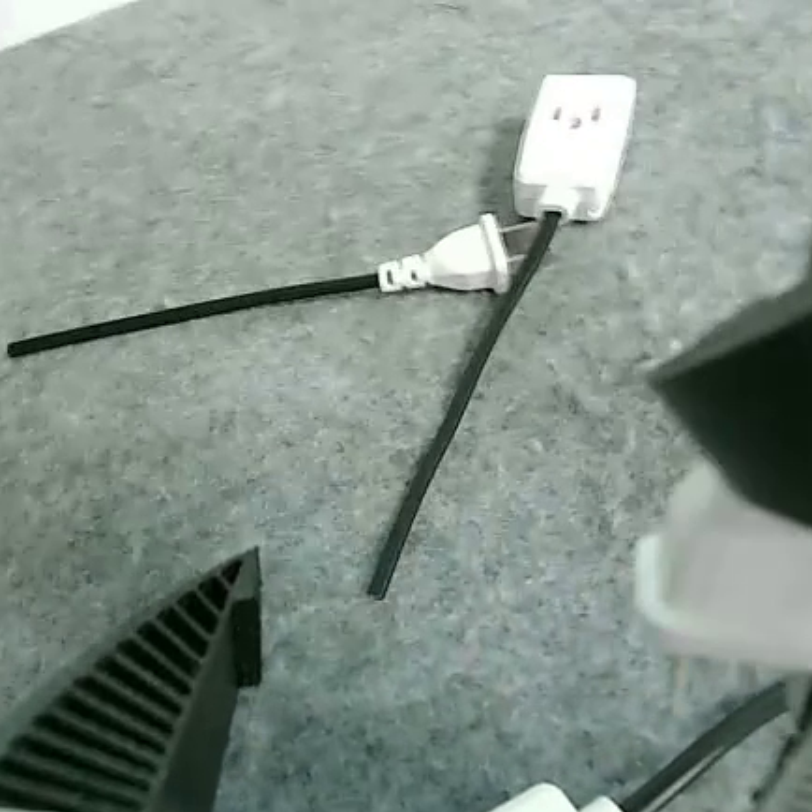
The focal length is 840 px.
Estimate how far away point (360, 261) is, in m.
0.270
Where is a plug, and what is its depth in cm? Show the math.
Location: (580, 122)
Endpoints: (523, 135), (624, 156)
Size in pixels = √((624 − 523)² + (156 − 135)²) = 103 px
True size ≈ 3.1 cm
Depth = focal length × true size ÷ size in pixels = 840 × 3.1 ÷ 103 = 25.3 cm
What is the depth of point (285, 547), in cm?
22.2
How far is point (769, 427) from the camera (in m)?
0.060
